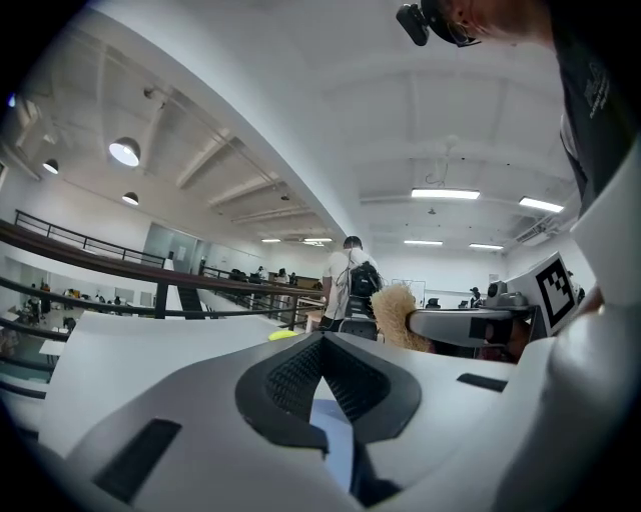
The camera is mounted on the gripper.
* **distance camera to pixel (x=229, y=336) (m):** 0.63
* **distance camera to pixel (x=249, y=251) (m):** 6.58
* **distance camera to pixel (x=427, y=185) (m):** 2.91
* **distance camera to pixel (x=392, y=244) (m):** 5.79
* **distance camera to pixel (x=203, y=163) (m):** 3.25
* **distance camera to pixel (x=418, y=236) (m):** 5.07
